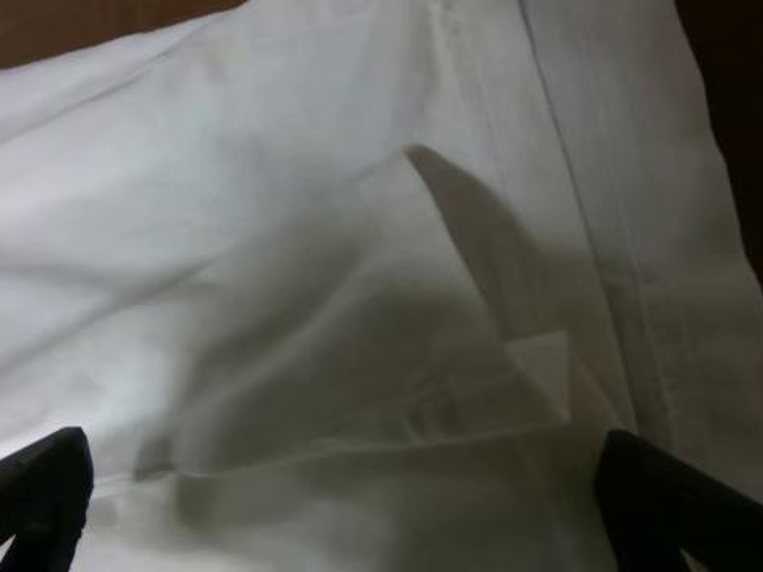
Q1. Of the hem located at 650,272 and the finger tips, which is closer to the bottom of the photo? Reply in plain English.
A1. The finger tips are nearer the bottom of the photo than the hem located at 650,272.

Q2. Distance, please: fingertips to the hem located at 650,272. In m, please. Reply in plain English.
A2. The Euclidean distance from the gripper fingertips to the hem located at 650,272 is 0.072 m.

